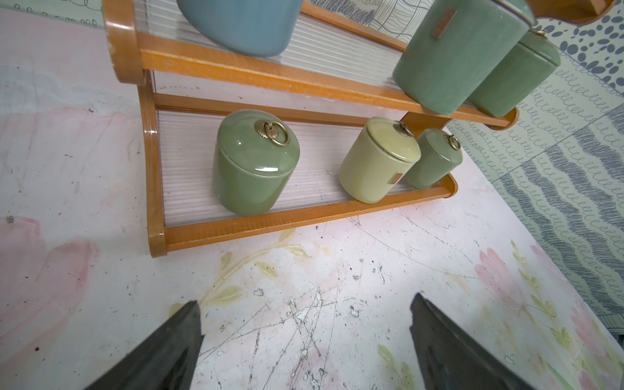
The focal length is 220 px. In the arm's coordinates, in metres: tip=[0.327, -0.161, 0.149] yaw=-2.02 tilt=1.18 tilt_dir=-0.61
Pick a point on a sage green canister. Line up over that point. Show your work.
Sage green canister: pixel (256, 150)
Going straight down, the gripper lands at: (249, 347)
Offset right in the image ≈ -0.033 m, ignoring height (the point only appears right of the landing spot because of the viewpoint)
Offset up in the image ≈ 0.115 m
Image right, in the arm's axes = (cos(yaw), sin(yaw)) = (cos(-2.02), sin(-2.02)) = (-0.434, -0.901)
Image up, in the arm's axes = (-sin(yaw), cos(yaw)) = (0.901, -0.434)
Move = offset right * image right + offset up * image up = -0.033 * (-0.434, -0.901) + 0.115 * (0.901, -0.434) = (0.118, -0.020) m
Goal = tip + move = (0.327, -0.161) + (0.118, -0.020) = (0.445, -0.181) m
Distance to move = sqrt(0.118^2 + (-0.020)^2) = 0.120 m
Lined up before moving (within 0.02 m)? 0.120 >= 0.02, so no
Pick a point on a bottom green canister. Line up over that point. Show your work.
Bottom green canister: pixel (440, 147)
Going straight down, the gripper lands at: (249, 347)
Offset right in the image ≈ 0.234 m
Offset up in the image ≈ 0.240 m
Image right, in the arm's axes = (cos(yaw), sin(yaw)) = (cos(-2.02), sin(-2.02)) = (-0.434, -0.901)
Image up, in the arm's axes = (-sin(yaw), cos(yaw)) = (0.901, -0.434)
Move = offset right * image right + offset up * image up = 0.234 * (-0.434, -0.901) + 0.240 * (0.901, -0.434) = (0.115, -0.315) m
Goal = tip + move = (0.327, -0.161) + (0.115, -0.315) = (0.442, -0.476) m
Distance to move = sqrt(0.115^2 + (-0.315)^2) = 0.335 m
Lined up before moving (within 0.02 m)? 0.335 >= 0.02, so no
